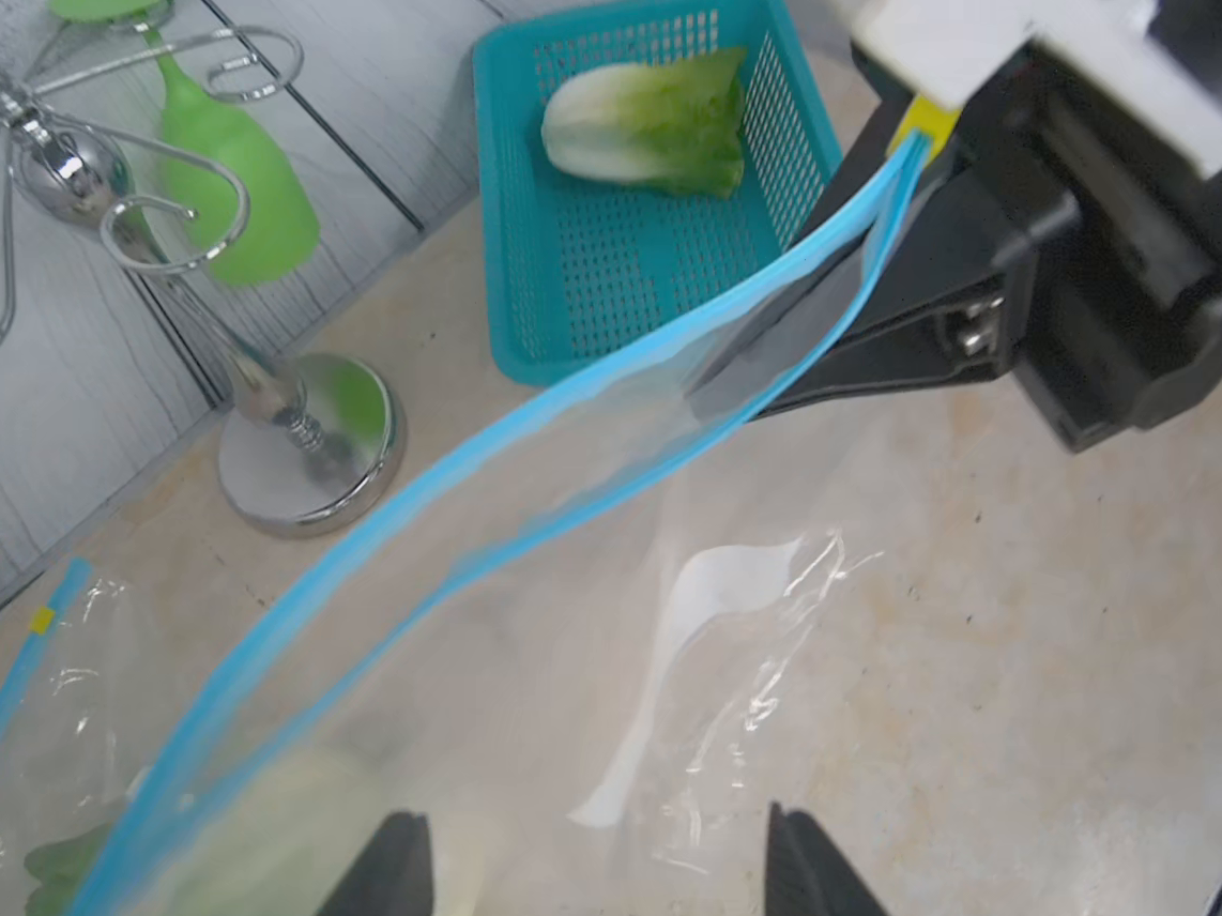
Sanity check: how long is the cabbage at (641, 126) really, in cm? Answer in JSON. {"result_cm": 15.8}
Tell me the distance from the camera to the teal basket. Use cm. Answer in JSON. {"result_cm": 60.2}
